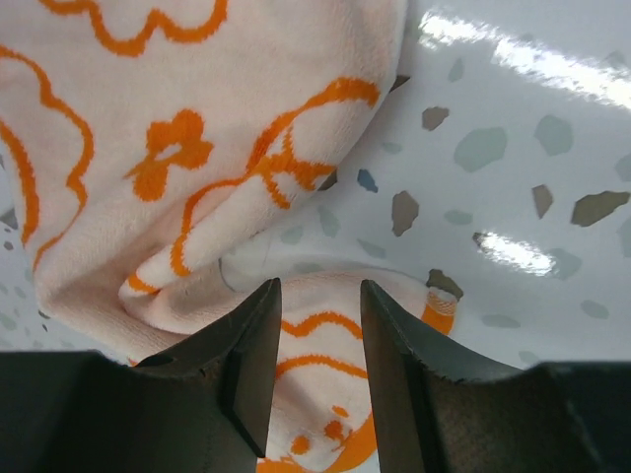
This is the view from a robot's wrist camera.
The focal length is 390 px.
Q: Find the distance between the surface at <349, 239> and the camera. Report lengths in centimeters.
A: Maybe 18.4 cm.
Q: Find the distance between the surface at <233, 243> and the camera. Report lengths in centimeters.
A: Maybe 17.0 cm.
Q: Find the distance between the surface at <283, 343> and the camera. Report lengths in centimeters.
A: Maybe 21.7 cm.
Q: Find the distance between the surface at <550, 169> and the camera. Report lengths in centimeters.
A: Maybe 14.8 cm.
